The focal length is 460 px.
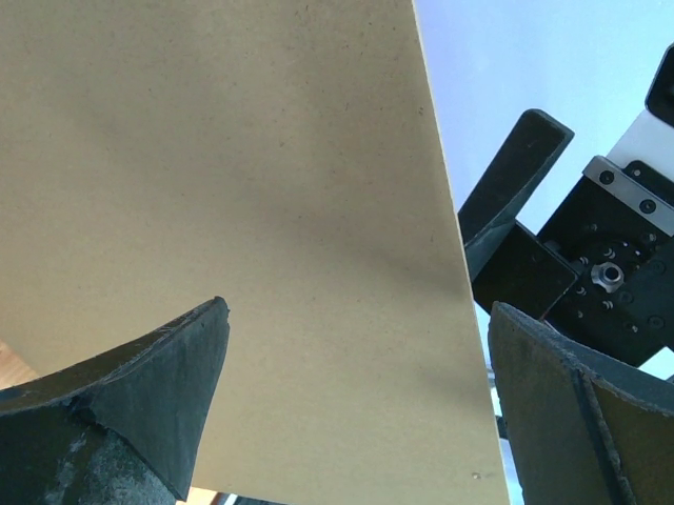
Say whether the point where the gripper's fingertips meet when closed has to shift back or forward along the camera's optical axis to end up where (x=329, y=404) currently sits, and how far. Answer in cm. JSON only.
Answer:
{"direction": "forward", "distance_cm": 6.3}

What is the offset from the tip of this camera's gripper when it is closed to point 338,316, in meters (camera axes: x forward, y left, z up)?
(0.015, 0.006, -0.004)

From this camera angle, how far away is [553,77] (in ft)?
1.62

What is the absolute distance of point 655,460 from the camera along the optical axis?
63mm

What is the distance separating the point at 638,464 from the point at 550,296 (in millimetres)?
152

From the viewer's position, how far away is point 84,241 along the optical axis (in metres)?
0.20

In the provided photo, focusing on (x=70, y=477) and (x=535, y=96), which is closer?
(x=70, y=477)

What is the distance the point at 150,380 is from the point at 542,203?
1.961 ft

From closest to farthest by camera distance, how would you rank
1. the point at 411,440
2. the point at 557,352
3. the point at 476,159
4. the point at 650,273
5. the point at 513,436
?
the point at 557,352 < the point at 513,436 < the point at 650,273 < the point at 411,440 < the point at 476,159

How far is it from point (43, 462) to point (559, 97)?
568 mm

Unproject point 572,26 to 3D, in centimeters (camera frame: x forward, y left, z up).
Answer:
(45.7, -24.3, 23.4)

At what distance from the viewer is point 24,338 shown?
0.939ft

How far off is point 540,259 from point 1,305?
0.969ft

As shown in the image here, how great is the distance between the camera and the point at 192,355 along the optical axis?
11.8 centimetres

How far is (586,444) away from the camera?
3.26 inches

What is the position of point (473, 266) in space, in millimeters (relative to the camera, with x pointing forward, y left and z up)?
(211, -64, -7)

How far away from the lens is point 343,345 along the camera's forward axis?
0.17 metres

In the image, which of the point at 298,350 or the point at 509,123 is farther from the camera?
the point at 509,123

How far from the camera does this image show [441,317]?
148mm

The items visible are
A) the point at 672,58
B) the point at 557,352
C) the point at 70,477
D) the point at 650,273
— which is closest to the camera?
the point at 70,477

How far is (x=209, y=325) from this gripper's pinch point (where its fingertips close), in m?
0.05

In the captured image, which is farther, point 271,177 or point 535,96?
point 535,96

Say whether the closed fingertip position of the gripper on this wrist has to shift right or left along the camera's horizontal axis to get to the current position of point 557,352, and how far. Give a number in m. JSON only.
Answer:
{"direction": "right", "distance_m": 0.042}

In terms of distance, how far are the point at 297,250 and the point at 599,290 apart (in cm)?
14.4

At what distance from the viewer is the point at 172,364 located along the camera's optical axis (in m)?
0.11

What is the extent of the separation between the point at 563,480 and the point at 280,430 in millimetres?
187

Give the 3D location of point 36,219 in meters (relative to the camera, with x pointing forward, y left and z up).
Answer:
(0.202, 0.130, 0.014)
